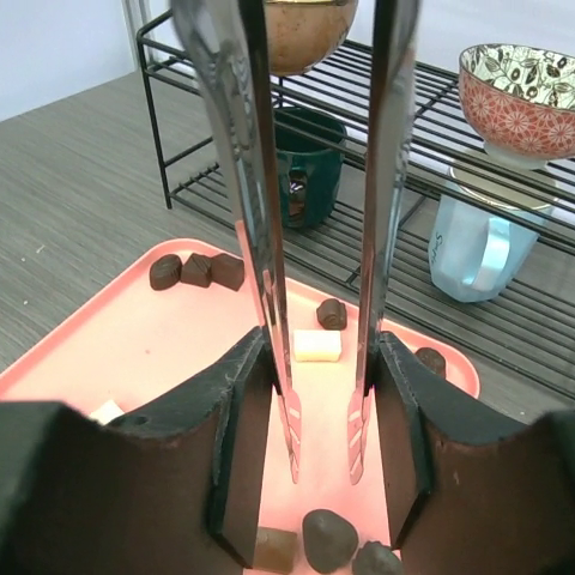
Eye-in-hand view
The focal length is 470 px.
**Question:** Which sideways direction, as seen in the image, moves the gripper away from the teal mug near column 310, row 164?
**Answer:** right

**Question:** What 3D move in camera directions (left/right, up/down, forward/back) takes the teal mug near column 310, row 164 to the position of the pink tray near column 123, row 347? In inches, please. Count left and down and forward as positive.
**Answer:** 5.6, 5.9, -1.6

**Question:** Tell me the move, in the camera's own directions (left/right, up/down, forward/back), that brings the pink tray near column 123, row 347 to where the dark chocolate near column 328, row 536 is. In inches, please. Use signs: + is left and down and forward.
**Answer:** -6.2, 3.6, -3.9

